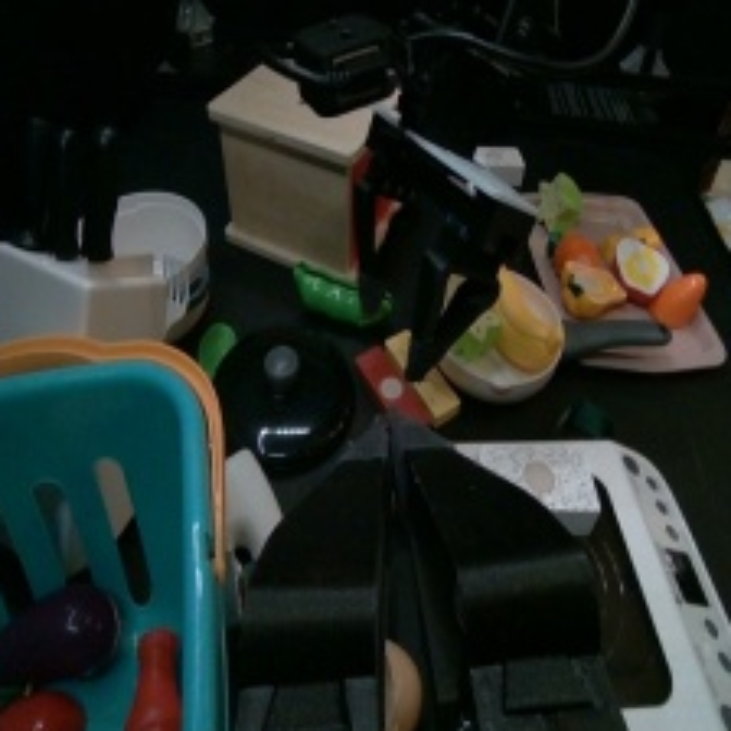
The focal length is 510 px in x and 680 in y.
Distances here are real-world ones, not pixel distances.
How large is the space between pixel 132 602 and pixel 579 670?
0.930ft

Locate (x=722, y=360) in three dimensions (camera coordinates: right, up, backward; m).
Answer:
(0.314, 0.003, -0.437)

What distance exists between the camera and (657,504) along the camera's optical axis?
0.34m

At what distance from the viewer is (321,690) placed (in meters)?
0.07

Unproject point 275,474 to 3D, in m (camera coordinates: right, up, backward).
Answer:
(-0.063, -0.058, -0.363)

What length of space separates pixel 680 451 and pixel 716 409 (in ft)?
0.19

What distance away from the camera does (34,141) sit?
27.3 cm

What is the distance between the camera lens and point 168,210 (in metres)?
0.46

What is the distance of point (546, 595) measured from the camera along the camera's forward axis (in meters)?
0.07

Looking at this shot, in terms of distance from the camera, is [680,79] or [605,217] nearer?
[605,217]

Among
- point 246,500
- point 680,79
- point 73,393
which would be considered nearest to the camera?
point 73,393

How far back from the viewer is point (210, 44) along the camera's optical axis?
81.3 centimetres

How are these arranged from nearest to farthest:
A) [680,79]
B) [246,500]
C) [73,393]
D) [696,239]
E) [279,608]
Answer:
[279,608], [73,393], [246,500], [696,239], [680,79]

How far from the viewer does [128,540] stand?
31.5cm

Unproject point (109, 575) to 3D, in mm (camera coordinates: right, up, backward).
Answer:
(-142, -88, -288)

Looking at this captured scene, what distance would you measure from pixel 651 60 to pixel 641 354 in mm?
550

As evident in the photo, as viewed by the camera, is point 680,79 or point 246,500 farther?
point 680,79

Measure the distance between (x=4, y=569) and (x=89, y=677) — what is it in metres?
0.06

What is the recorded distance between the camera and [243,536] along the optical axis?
0.32 m

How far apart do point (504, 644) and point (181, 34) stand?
2.892 feet

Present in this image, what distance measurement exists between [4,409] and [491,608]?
0.805ft

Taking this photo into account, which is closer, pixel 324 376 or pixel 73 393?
pixel 73 393

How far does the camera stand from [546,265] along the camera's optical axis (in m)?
0.51
